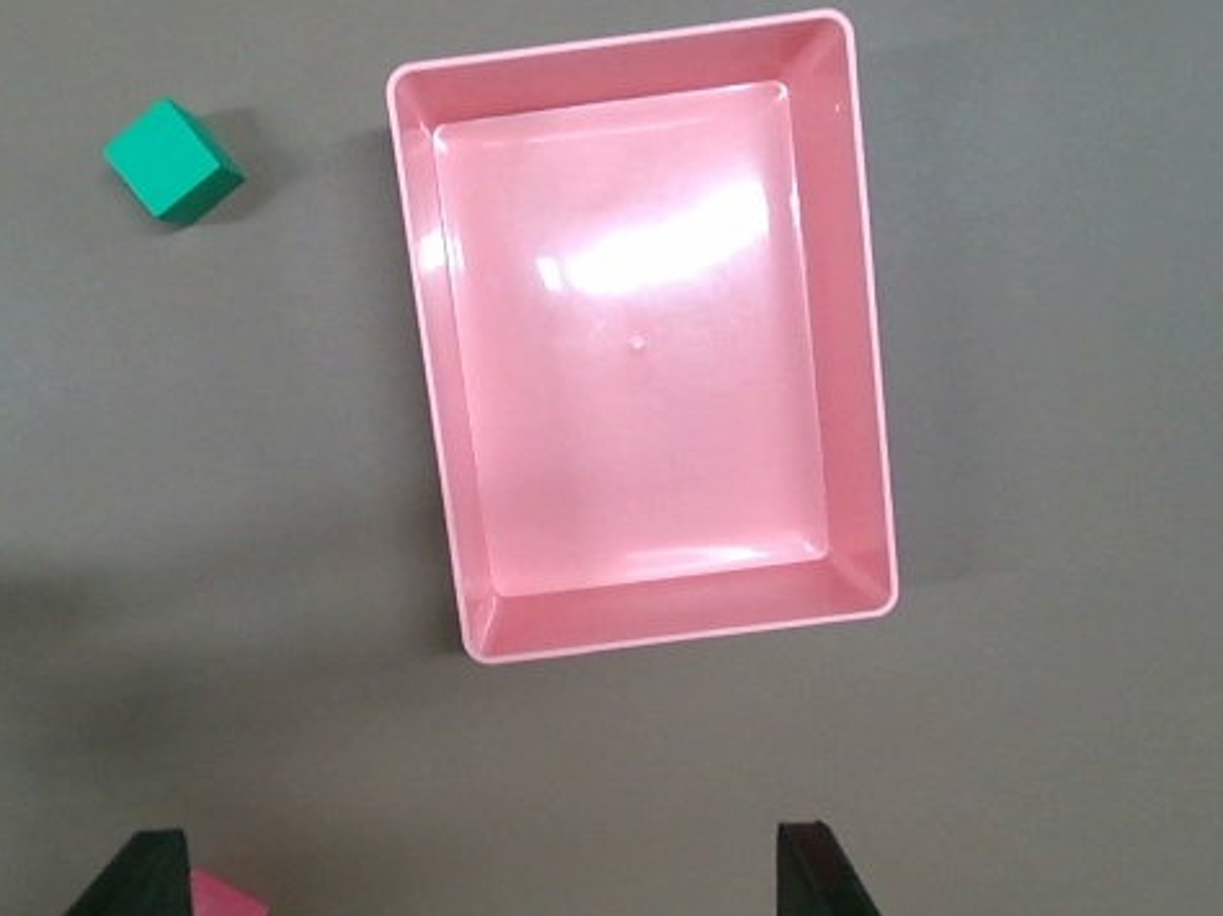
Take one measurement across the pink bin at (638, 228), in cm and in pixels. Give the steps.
Real size ≈ 32.0 cm
Edges: (616, 40), (693, 636)
Size in pixels = √((693 − 616)² + (636 − 40)²) = 601 px
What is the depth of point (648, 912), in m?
0.677
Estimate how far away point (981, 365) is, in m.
0.621
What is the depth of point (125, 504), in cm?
64.1
